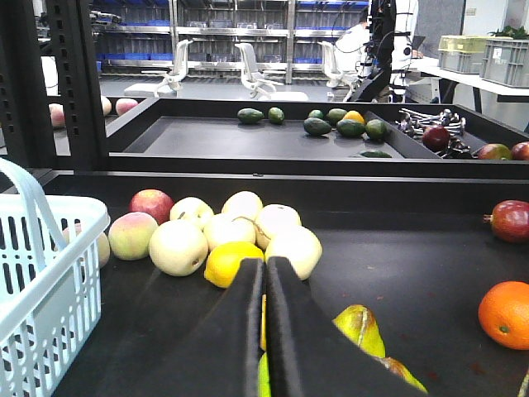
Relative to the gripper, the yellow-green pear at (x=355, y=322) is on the right.
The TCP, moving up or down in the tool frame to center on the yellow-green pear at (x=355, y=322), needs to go 20.3 centimeters down.
